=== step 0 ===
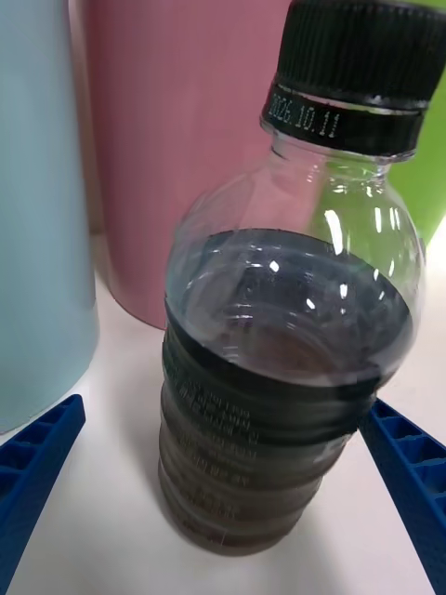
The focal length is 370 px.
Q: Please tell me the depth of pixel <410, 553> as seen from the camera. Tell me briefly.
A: Estimated at 16.1 centimeters.
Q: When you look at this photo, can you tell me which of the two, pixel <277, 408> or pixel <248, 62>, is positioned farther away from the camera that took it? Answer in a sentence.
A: My answer is pixel <248, 62>.
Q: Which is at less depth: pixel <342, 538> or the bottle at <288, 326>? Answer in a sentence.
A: Pretty sure it's the bottle at <288, 326>.
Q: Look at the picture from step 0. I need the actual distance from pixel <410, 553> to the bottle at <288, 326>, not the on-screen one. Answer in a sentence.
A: That's roughly 15.3 centimeters.
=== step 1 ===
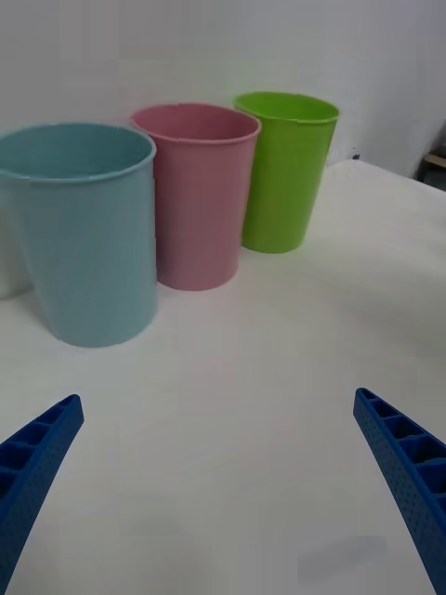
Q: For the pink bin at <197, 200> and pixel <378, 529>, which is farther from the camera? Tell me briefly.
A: The pink bin at <197, 200>, by depth.
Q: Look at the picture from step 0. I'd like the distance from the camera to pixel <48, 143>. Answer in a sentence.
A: It's about 13.4 centimeters away.
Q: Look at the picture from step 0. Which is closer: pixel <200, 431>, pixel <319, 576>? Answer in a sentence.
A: That's pixel <200, 431>.
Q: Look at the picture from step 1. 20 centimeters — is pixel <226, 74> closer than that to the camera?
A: nope
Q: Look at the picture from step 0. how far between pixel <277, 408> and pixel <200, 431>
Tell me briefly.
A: Roughly 2.8 centimeters in a straight line.
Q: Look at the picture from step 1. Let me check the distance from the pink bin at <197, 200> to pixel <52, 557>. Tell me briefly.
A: Roughly 38.0 centimeters in a straight line.
